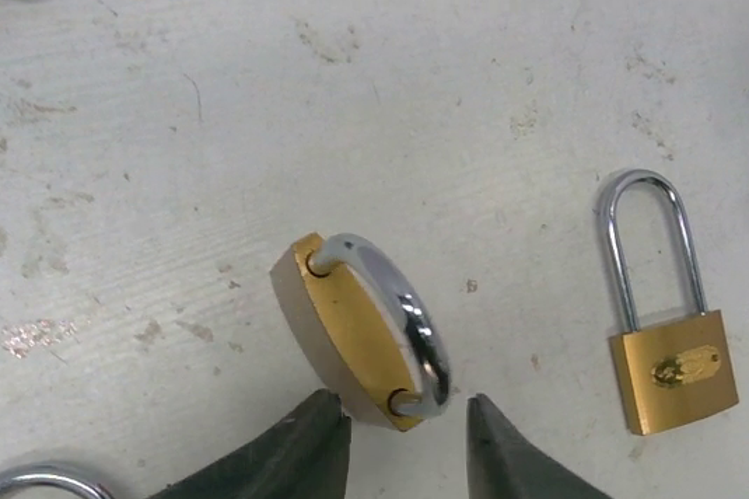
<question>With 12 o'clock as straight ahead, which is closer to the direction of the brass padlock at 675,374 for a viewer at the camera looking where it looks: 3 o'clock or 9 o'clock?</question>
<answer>3 o'clock</answer>
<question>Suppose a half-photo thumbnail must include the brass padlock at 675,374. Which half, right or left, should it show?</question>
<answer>right</answer>
